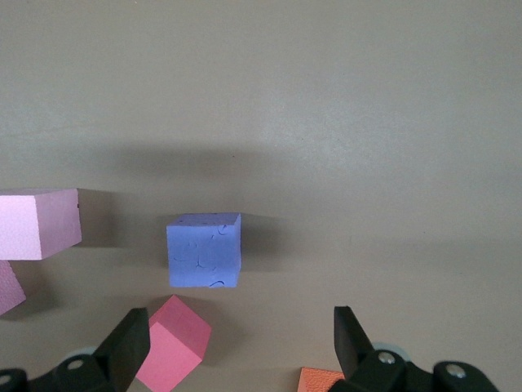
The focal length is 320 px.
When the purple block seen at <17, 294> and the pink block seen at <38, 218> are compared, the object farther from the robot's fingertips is the purple block.
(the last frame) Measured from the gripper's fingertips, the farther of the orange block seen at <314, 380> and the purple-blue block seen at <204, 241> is the orange block.
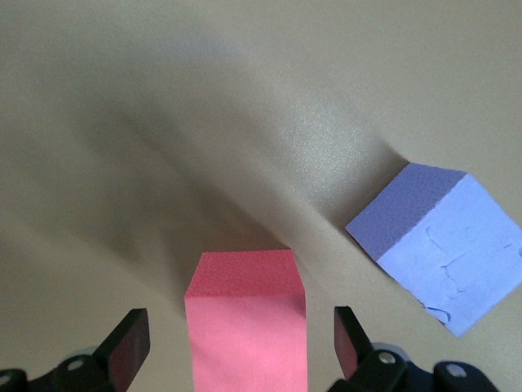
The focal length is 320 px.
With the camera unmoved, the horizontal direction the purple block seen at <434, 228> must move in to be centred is left.
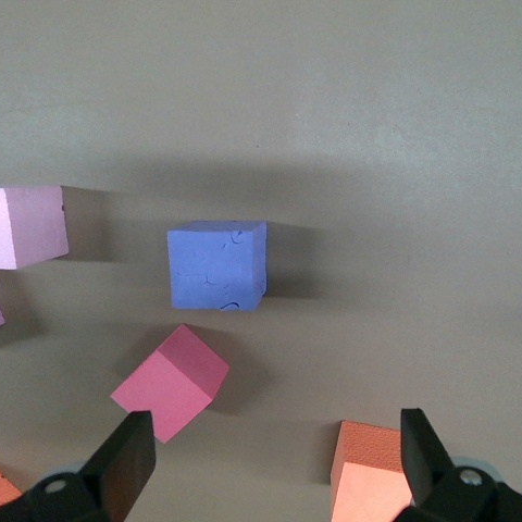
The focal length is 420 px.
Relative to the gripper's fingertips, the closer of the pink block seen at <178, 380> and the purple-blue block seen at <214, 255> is the purple-blue block.
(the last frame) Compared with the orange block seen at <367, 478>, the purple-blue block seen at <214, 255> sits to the left in the photo.
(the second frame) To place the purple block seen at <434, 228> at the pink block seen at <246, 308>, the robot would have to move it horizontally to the left in the image.
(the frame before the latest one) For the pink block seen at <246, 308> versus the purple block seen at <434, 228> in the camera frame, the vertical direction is down.
